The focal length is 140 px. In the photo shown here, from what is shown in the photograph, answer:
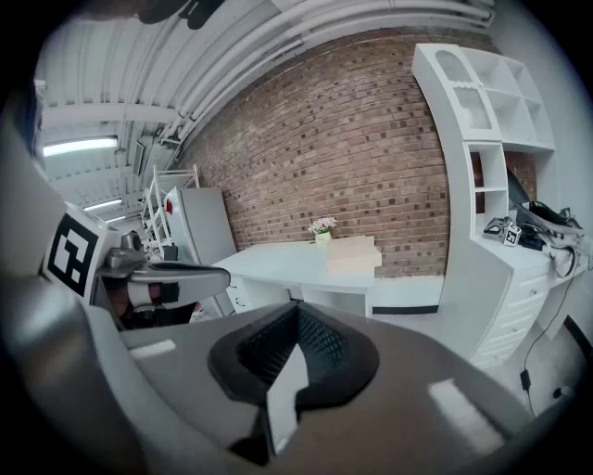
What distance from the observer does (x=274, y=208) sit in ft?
4.262

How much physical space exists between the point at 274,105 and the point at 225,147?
776mm

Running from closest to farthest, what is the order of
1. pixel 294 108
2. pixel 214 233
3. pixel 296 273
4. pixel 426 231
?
pixel 296 273, pixel 426 231, pixel 294 108, pixel 214 233

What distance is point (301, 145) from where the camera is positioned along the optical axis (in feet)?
3.351

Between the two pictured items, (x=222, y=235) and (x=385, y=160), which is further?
(x=222, y=235)

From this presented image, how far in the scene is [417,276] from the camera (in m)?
0.877

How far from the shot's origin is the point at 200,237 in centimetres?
125.1

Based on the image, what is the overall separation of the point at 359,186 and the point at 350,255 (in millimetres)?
584

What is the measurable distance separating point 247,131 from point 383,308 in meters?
2.110

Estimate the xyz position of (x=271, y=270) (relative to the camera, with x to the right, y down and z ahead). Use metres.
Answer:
(-0.163, 0.207, 0.783)

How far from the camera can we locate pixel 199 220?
4.123 ft

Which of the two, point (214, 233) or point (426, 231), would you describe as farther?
point (214, 233)

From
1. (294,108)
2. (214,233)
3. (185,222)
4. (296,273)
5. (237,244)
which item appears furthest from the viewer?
(237,244)

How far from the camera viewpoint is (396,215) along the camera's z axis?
2.828 ft

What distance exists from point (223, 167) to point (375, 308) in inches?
86.31

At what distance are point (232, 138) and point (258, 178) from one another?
0.644 m

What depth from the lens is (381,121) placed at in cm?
72.3

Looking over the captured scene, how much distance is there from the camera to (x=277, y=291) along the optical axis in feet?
4.160

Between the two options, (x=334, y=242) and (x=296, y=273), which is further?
(x=334, y=242)

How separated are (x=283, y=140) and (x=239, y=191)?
2.403ft

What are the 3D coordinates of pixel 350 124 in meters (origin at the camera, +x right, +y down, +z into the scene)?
(0.370, -0.789, 0.818)

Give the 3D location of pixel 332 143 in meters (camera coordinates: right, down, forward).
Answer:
(0.245, -0.679, 0.918)

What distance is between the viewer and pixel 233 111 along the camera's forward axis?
1206 millimetres
